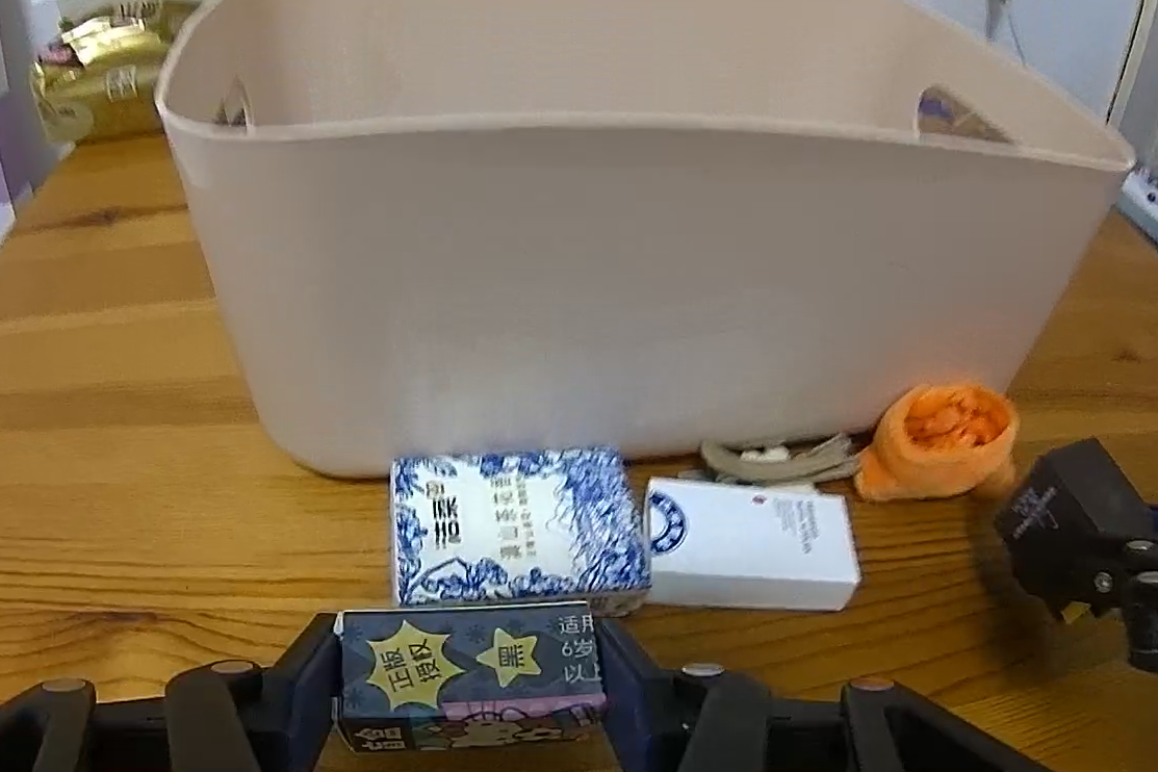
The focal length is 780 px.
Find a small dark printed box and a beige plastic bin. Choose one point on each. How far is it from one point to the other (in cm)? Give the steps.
Small dark printed box: at (471, 672), depth ≈ 13.7 cm
Beige plastic bin: at (500, 199), depth ≈ 15.3 cm
Offset in the image plane ≈ 9.1 cm
Depth offset = 15.3 − 13.7 = 1.6 cm
Distance = √(offset in the image plane² + depth offset²) = √(9.1² + 1.6²) = 9.2 cm
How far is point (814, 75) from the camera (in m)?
0.325
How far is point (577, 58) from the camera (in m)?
0.319
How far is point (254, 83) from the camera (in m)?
0.269
